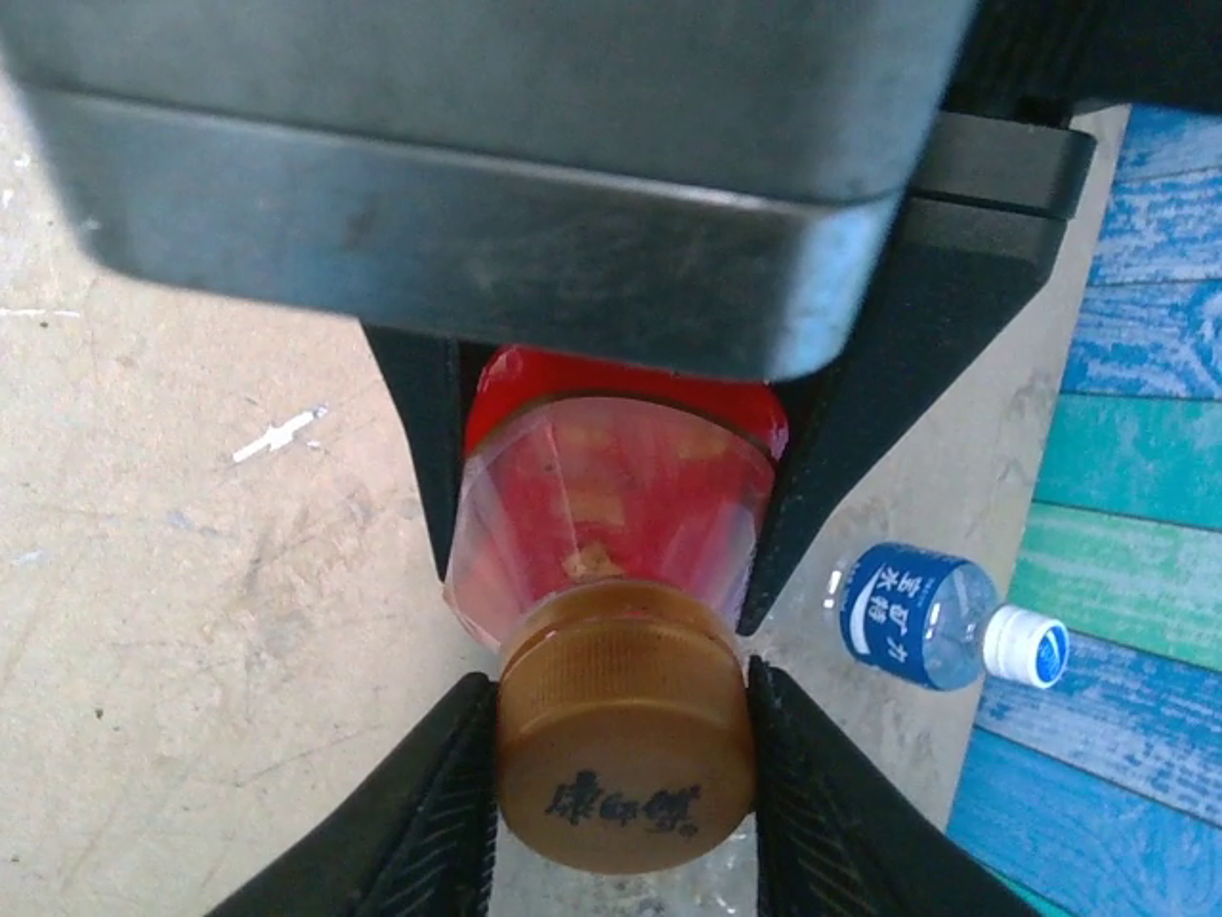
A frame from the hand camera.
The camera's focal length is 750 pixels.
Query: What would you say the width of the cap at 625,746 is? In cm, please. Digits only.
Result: 2.8
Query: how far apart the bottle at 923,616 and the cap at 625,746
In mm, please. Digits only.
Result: 290
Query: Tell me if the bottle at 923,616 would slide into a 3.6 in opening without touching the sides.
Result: Yes
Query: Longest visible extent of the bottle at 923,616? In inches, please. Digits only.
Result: 4.4
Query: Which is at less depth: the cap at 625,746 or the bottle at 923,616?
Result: cap
